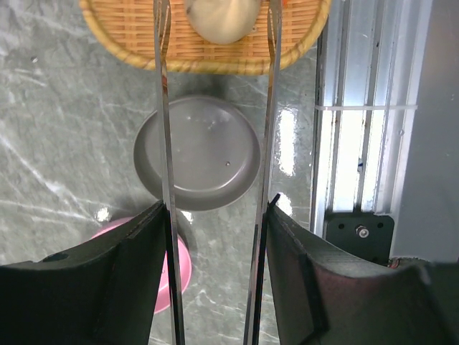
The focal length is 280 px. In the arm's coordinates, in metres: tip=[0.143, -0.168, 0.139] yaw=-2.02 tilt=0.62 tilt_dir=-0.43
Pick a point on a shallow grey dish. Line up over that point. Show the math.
Shallow grey dish: pixel (197, 155)
Where the gripper would land: (225, 158)
Error right in the picture: about -0.027 m
Error up in the picture: about 0.003 m
Picture right, in the arm's axes = (cos(yaw), sin(yaw)) = (cos(-2.02), sin(-2.02)) = (-0.434, -0.901)
Picture up, in the arm's axes = (-sin(yaw), cos(yaw)) = (0.901, -0.434)
Move = error right * picture right + error up * picture up = -0.027 * (-0.434, -0.901) + 0.003 * (0.901, -0.434) = (0.014, 0.023) m
Goal = tip + move = (0.143, -0.168) + (0.014, 0.023) = (0.157, -0.145) m
Length of the move = sqrt(0.014^2 + 0.023^2) = 0.027 m
Lined up before the move (within 0.02 m)? 0.027 >= 0.02, so no
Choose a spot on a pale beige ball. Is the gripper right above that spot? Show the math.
Pale beige ball: pixel (223, 16)
Where the gripper would land: (225, 158)
Error right in the picture: about -0.001 m
Error up in the picture: about 0.115 m
Picture right, in the arm's axes = (cos(yaw), sin(yaw)) = (cos(-2.02), sin(-2.02)) = (-0.434, -0.901)
Picture up, in the arm's axes = (-sin(yaw), cos(yaw)) = (0.901, -0.434)
Move = error right * picture right + error up * picture up = -0.001 * (-0.434, -0.901) + 0.115 * (0.901, -0.434) = (0.104, -0.049) m
Goal = tip + move = (0.143, -0.168) + (0.104, -0.049) = (0.247, -0.217) m
Length of the move = sqrt(0.104^2 + (-0.049)^2) = 0.115 m
Lined up (within 0.02 m)? 0.115 >= 0.02, so no
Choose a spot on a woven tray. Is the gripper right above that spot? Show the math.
Woven tray: pixel (129, 28)
Where the gripper would land: (225, 158)
Error right in the picture: about -0.079 m
Error up in the picture: about 0.112 m
Picture right, in the arm's axes = (cos(yaw), sin(yaw)) = (cos(-2.02), sin(-2.02)) = (-0.434, -0.901)
Picture up, in the arm's axes = (-sin(yaw), cos(yaw)) = (0.901, -0.434)
Move = error right * picture right + error up * picture up = -0.079 * (-0.434, -0.901) + 0.112 * (0.901, -0.434) = (0.135, 0.023) m
Goal = tip + move = (0.143, -0.168) + (0.135, 0.023) = (0.278, -0.145) m
Length of the move = sqrt(0.135^2 + 0.023^2) = 0.137 m
Lined up (within 0.02 m)? 0.137 >= 0.02, so no
